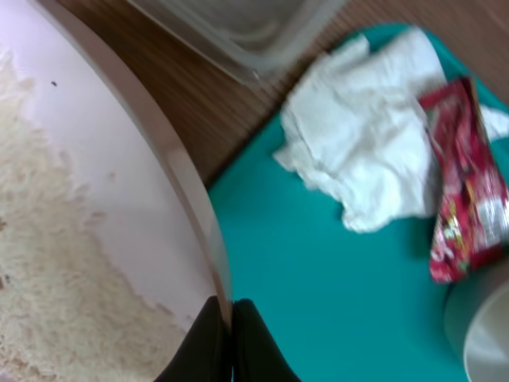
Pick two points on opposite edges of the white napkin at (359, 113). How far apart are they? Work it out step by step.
True size ~ 13.1 cm
Edges: (353, 229), (364, 37)
Size in the image = sqrt((364 - 353)**2 + (229 - 37)**2) = 192 px
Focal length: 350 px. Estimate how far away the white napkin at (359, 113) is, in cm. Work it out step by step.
Distance = focal length * true size / size in the image = 350 * 13.1 / 192 = 23.9 cm
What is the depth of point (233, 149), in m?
0.26
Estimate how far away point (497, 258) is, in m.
0.25
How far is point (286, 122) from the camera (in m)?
0.23
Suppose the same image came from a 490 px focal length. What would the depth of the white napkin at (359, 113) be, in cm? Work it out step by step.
Distance = focal length * true size / size in the image = 490 * 13.1 / 192 = 33.4 cm
